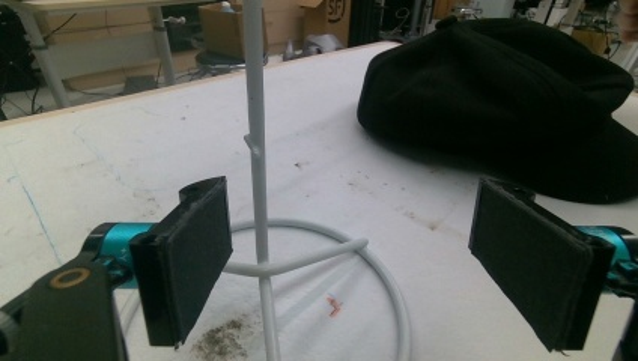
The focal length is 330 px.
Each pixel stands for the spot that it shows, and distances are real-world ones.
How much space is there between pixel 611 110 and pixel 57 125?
1.664ft

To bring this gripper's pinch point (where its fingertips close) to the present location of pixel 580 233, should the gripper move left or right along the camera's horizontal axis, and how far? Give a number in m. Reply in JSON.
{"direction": "right", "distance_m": 0.045}

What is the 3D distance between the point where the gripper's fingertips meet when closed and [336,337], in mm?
77

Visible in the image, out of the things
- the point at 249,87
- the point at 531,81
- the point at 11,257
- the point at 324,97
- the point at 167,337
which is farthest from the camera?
the point at 324,97

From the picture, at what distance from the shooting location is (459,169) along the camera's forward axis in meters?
0.296

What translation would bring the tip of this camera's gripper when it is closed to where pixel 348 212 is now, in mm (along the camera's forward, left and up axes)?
(121, -11, -16)

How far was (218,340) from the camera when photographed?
14.9 centimetres

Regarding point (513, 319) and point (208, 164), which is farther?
point (208, 164)

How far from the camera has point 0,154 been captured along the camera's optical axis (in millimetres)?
281

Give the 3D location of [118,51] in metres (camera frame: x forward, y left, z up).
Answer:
(1.640, 1.018, 0.653)

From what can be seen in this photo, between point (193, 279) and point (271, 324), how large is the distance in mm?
90

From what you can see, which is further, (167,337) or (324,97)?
(324,97)

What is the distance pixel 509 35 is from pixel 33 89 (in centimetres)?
215.1

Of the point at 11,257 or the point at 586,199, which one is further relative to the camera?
the point at 586,199

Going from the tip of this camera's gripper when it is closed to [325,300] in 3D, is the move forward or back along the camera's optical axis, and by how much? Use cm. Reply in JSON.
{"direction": "forward", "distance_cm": 5.7}

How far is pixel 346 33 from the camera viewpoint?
2301 millimetres

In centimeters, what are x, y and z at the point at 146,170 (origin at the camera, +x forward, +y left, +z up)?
(26.9, 14.3, 0.8)

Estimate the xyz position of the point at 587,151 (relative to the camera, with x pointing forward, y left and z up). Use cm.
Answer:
(25.9, -21.5, 2.4)

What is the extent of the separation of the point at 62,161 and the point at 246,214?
178 millimetres

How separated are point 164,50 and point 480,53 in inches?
72.12

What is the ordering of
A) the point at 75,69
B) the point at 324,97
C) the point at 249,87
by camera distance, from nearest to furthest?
the point at 249,87
the point at 324,97
the point at 75,69

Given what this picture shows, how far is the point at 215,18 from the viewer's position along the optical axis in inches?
52.57

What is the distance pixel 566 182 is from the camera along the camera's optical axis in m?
0.263

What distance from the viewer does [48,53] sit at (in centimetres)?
145.4

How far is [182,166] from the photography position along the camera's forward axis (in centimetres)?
27.8

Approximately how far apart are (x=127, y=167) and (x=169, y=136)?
65mm

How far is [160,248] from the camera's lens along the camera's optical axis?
0.065 metres
